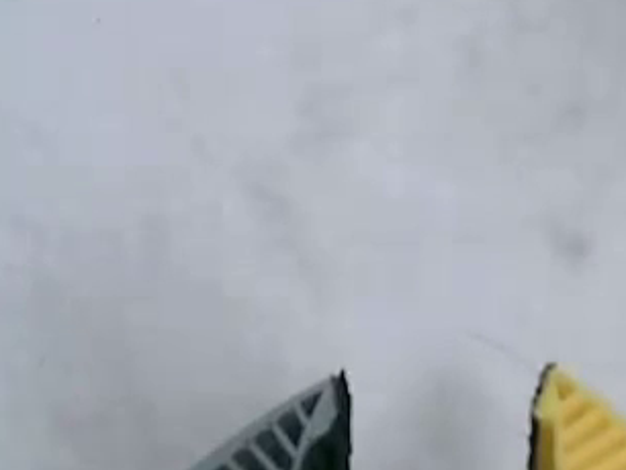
What is the true 3D distance from the spot at (516, 148) to the spot at (295, 252)? 56 mm.
Tell me how far it is between the spot at (76, 158) and the spot at (459, 278). 111 mm.
What's the camera depth reading for the spot at (618, 260)? 174 mm.
What's the distance from my viewpoint to the spot at (516, 148)? 190 mm.
From where the camera sits, does the spot at (76, 158) lie nearer than the spot at (459, 278)? Nope.
how far away is the spot at (84, 448) from the spot at (393, 21) 124 mm.
Depth to the spot at (84, 448), please. 226 mm.
For this image, is the spot at (295, 252) less than 90 mm away from the camera? Nope.
